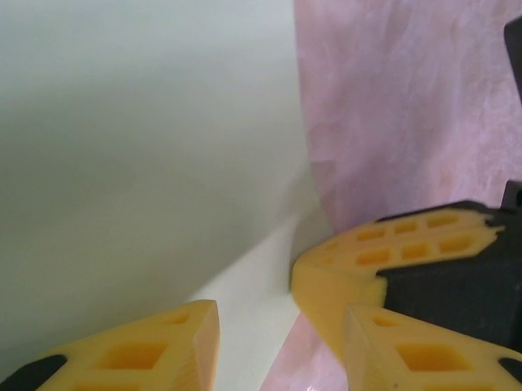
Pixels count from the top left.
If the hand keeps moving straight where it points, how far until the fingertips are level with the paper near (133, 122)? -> 0.4 in
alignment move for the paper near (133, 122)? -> left by 1.3 in; up by 1.9 in
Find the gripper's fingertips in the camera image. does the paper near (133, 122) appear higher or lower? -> higher
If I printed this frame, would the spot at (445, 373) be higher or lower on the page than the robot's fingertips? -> lower
